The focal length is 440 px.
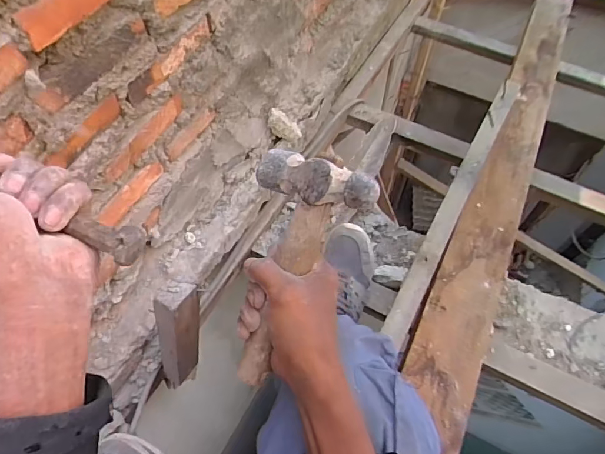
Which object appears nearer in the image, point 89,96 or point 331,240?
point 89,96

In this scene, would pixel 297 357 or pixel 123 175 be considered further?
pixel 123 175

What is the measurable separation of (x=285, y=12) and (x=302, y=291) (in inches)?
26.18

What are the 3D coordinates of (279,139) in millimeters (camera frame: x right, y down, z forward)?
(-51, -197, 974)

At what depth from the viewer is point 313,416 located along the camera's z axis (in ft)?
1.177

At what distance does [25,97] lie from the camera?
1.526 feet

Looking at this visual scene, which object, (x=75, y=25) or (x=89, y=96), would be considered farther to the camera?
(x=89, y=96)

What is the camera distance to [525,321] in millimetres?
939

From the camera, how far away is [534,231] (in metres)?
2.401

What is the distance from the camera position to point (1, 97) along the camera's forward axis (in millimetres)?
438

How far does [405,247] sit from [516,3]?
4.389 ft

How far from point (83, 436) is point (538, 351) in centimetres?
89.0

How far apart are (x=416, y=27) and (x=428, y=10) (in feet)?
0.468

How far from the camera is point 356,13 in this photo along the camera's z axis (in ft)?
3.644

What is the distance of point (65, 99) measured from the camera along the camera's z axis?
1.681 ft

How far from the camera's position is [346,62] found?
1.114 meters

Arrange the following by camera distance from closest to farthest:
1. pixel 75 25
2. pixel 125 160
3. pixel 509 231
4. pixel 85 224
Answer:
1. pixel 85 224
2. pixel 75 25
3. pixel 125 160
4. pixel 509 231

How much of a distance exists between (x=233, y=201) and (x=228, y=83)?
229mm

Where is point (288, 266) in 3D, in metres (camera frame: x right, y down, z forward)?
(-0.013, 0.034, 0.381)

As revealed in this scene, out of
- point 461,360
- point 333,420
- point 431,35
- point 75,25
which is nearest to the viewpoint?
point 333,420

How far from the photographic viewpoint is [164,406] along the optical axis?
4.376ft

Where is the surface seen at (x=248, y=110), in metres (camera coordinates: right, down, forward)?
(-0.109, -0.235, 0.876)

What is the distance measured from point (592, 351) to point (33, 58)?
42.04 inches
